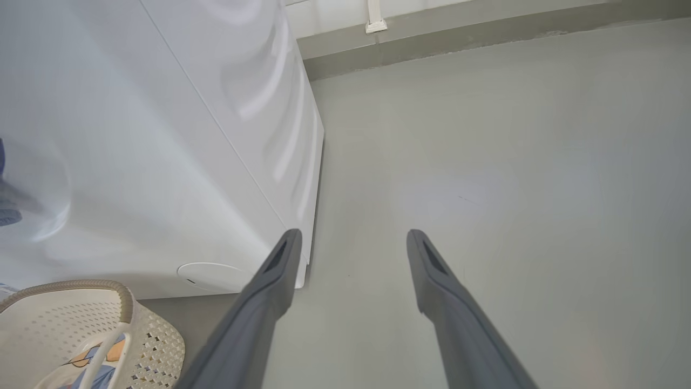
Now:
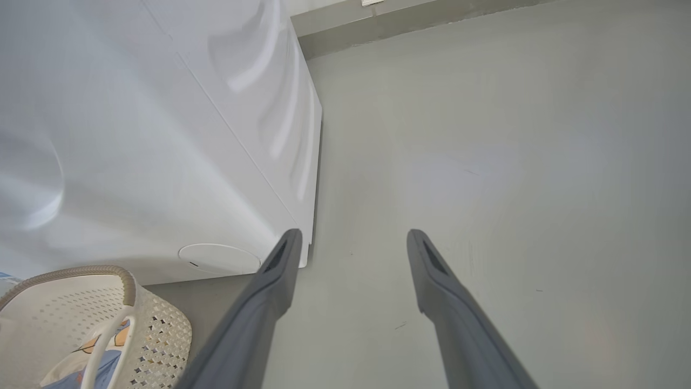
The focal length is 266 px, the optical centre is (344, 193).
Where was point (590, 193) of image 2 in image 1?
[582, 224]
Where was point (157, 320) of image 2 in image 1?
[152, 337]
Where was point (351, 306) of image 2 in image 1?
[346, 329]
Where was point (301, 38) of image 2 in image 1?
[306, 60]
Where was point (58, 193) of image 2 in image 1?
[66, 205]
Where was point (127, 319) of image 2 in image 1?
[123, 335]
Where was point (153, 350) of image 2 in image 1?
[146, 368]
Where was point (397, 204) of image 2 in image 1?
[394, 227]
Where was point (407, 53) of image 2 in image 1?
[408, 79]
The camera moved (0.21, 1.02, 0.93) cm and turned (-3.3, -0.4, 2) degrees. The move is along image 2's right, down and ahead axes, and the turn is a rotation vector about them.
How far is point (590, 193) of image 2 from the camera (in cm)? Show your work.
Same point in image 1: (582, 224)
Lens distortion: too large to triangulate
Estimated depth ≈ 34.4 cm
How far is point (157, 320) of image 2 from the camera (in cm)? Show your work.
Same point in image 1: (152, 337)
Lens distortion: too large to triangulate
Estimated depth ≈ 31.9 cm
